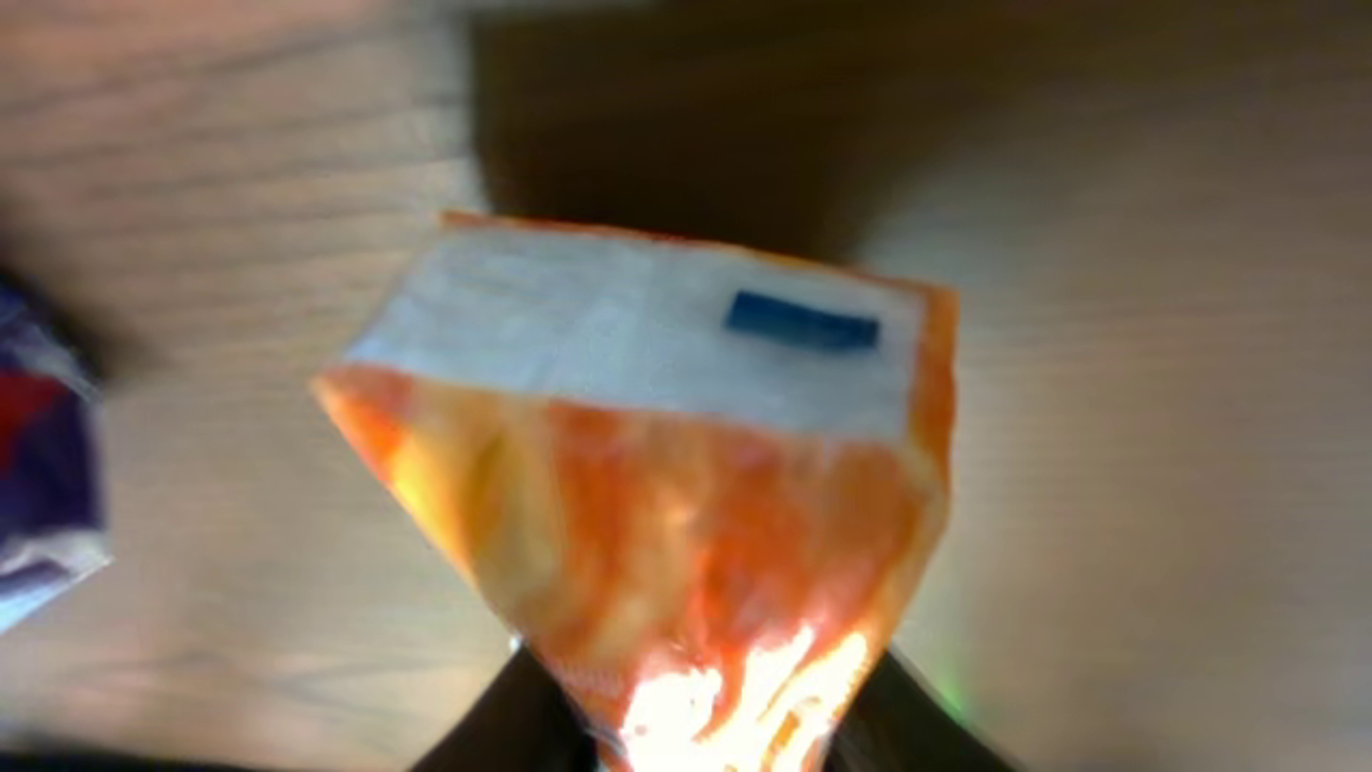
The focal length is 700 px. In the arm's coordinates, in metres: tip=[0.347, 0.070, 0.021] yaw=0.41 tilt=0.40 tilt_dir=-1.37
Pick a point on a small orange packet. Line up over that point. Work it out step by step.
Small orange packet: at (639, 408)
Where the gripper would land: (696, 450)
Error right in the picture ≈ -0.002 m
Error up in the picture ≈ 0.051 m
Picture right, in the arm's axes = (cos(yaw), sin(yaw)) = (cos(0.41), sin(0.41)) = (0.917, 0.399)
Picture up, in the arm's axes = (-sin(yaw), cos(yaw)) = (-0.399, 0.917)
Move = error right · picture right + error up · picture up = -0.002 · (0.917, 0.399) + 0.051 · (-0.399, 0.917) = (-0.022, 0.046) m
Target = tip + move = (0.347, 0.070) + (-0.022, 0.046) = (0.325, 0.116) m
Distance to move = √((-0.022)² + 0.046²) = 0.051 m
Already lined up (within 0.02 m)? 0.051 ≥ 0.02, so no
